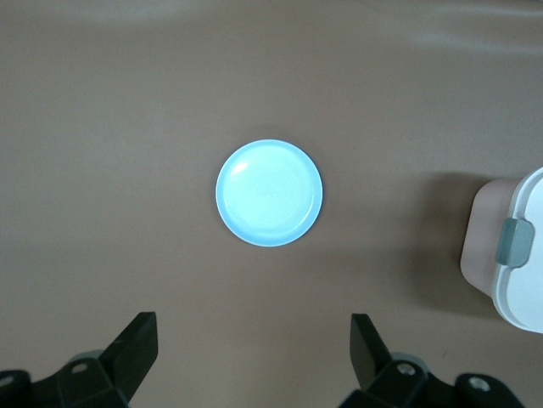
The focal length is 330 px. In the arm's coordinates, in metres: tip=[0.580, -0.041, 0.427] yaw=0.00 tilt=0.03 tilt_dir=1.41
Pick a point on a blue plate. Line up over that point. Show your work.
Blue plate: pixel (268, 193)
Spot straight below the gripper: (267, 228)
Error right in the picture ≈ 0.002 m
Error up in the picture ≈ 0.064 m
Picture right, in the arm's axes = (cos(yaw), sin(yaw)) = (cos(0.00), sin(0.00)) = (1.000, 0.000)
Picture up, in the arm's axes = (-sin(yaw), cos(yaw)) = (0.000, 1.000)
Move = error right × picture right + error up × picture up = 0.002 × (1.000, 0.000) + 0.064 × (0.000, 1.000) = (0.002, 0.064) m
Target = tip + move = (0.580, -0.041) + (0.002, 0.064) = (0.582, 0.023) m
Distance to move = √(0.002² + 0.064²) = 0.064 m
Lined up already (within 0.02 m)? 0.064 ≥ 0.02, so no
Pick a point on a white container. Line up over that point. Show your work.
White container: pixel (502, 254)
Spot straight below the gripper: (267, 228)
Error right in the picture ≈ 0.326 m
Error up in the picture ≈ -0.024 m
Picture right, in the arm's axes = (cos(yaw), sin(yaw)) = (cos(0.00), sin(0.00)) = (1.000, 0.000)
Picture up, in the arm's axes = (-sin(yaw), cos(yaw)) = (0.000, 1.000)
Move = error right × picture right + error up × picture up = 0.326 × (1.000, 0.000) + (-0.024) × (0.000, 1.000) = (0.326, -0.024) m
Target = tip + move = (0.580, -0.041) + (0.326, -0.024) = (0.906, -0.065) m
Distance to move = √(0.326² + (-0.024)²) = 0.327 m
Lined up already (within 0.02 m)? 0.327 ≥ 0.02, so no
